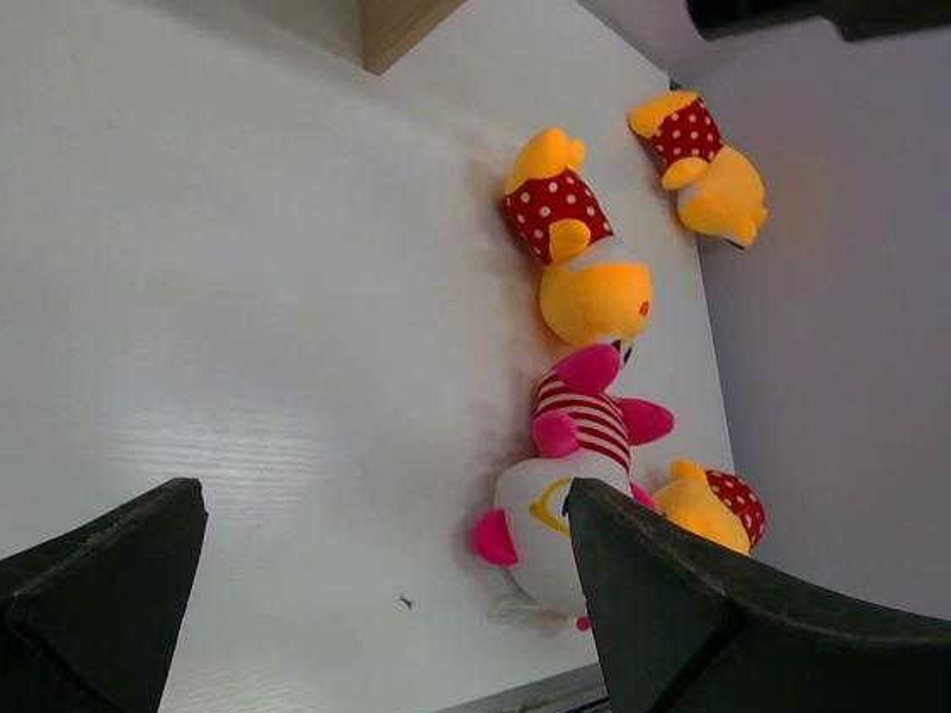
### Not the length, the width: how wide is the toy at pixel [722, 194], in mm? A rough figure will do.
89 millimetres

### What's the camera's distance to the toy at pixel [722, 194], in mm? A rough figure will do.
753 millimetres

### Can you estimate how long the toy at pixel [722, 194] is, in mm? A rough figure will do.
198 millimetres

